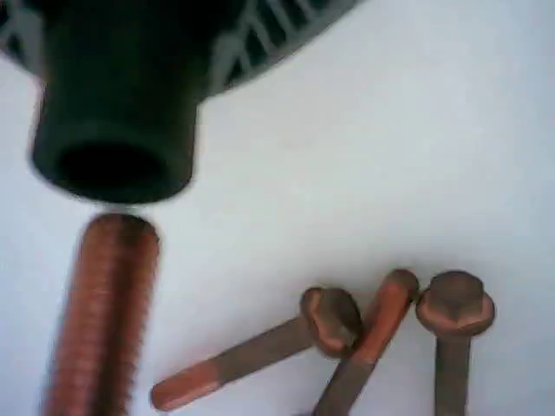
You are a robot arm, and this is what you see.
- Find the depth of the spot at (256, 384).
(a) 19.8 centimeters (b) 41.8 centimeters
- (a) 19.8 centimeters
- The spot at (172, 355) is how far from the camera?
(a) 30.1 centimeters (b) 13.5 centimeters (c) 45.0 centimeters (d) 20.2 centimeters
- (d) 20.2 centimeters
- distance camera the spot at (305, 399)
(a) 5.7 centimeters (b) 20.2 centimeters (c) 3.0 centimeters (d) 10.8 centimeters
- (b) 20.2 centimeters
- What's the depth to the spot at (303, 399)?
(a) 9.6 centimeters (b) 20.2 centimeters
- (b) 20.2 centimeters
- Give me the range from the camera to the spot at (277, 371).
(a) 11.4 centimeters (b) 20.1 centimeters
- (b) 20.1 centimeters
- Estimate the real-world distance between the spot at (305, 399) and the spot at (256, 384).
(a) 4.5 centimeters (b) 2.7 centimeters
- (b) 2.7 centimeters
